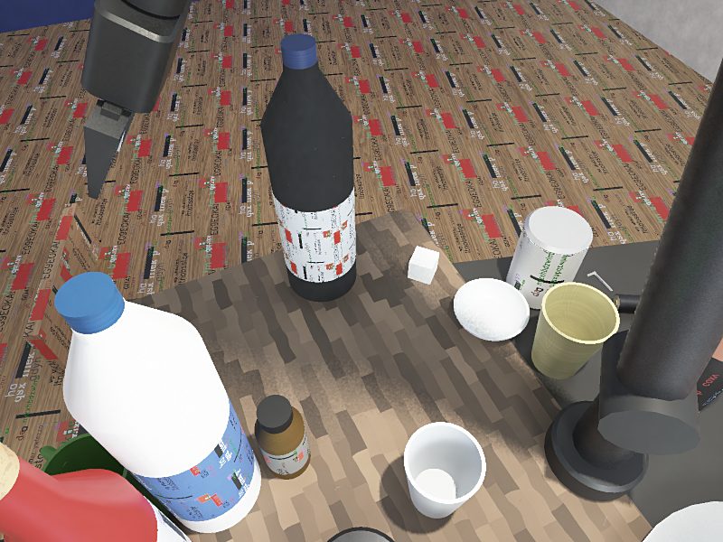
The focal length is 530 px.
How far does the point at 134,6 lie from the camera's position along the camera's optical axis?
319 mm

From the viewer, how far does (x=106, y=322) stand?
279 millimetres

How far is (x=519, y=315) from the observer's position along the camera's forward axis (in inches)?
24.71

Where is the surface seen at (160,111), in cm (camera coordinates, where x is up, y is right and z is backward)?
(76.6, -96.5, -253.5)

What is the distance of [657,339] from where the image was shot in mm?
341

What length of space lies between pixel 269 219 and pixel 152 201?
49.7cm

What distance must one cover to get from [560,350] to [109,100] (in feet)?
1.489

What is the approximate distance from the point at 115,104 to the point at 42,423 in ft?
4.995

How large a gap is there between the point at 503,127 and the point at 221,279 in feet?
6.722

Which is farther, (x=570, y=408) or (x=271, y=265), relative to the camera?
(x=271, y=265)

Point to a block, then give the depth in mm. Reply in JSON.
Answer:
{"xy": [423, 265], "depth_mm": 654}

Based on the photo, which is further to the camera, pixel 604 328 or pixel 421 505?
pixel 604 328

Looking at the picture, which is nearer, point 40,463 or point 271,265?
point 271,265

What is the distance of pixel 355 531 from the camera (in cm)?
45.7

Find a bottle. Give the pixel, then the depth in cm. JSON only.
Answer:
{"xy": [282, 437], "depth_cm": 45.6}

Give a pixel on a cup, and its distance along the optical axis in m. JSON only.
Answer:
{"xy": [576, 321], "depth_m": 0.585}

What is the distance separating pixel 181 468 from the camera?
0.368m

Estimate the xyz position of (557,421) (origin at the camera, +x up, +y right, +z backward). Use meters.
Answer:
(-0.148, 0.193, -0.520)

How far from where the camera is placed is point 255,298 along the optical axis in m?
0.661

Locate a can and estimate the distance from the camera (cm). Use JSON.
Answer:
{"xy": [548, 252], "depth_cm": 56.8}

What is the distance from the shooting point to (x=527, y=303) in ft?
2.048
